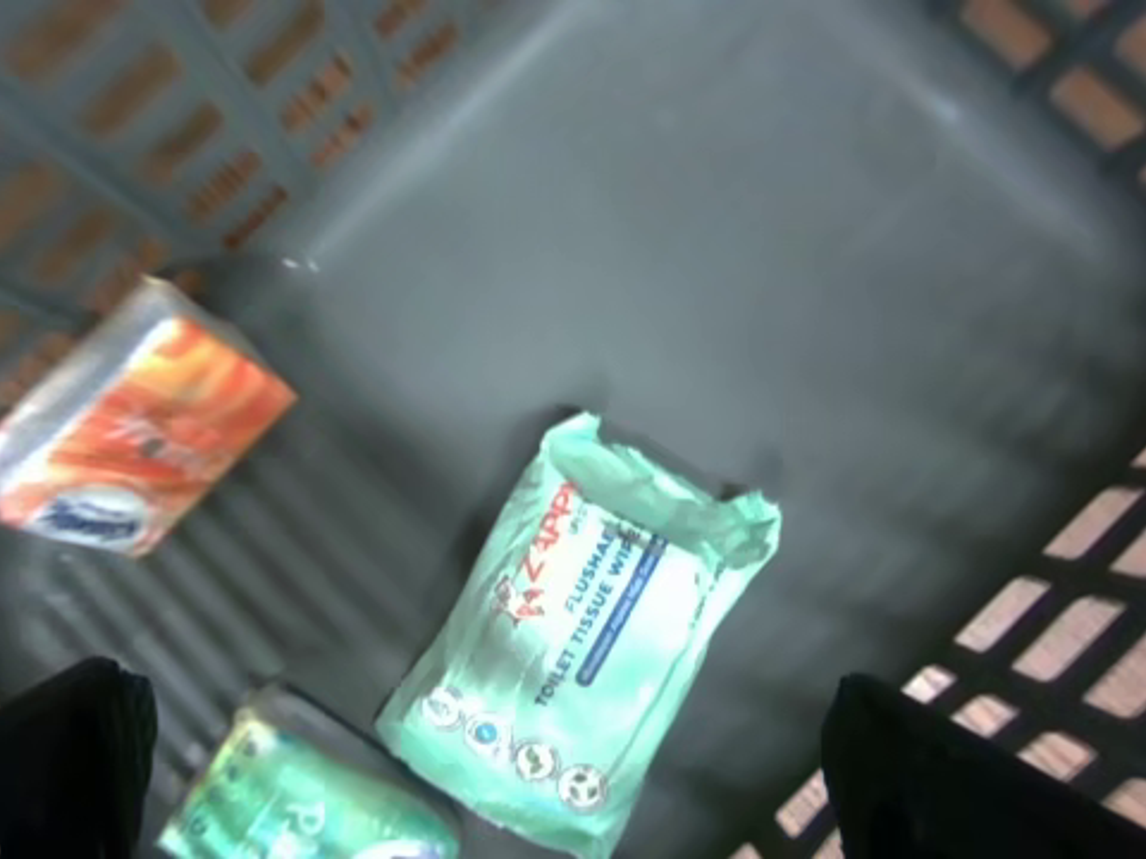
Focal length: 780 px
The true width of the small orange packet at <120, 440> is 55 mm.
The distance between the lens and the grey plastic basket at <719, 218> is 253 mm.
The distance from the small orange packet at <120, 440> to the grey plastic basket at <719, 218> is 195 mm.
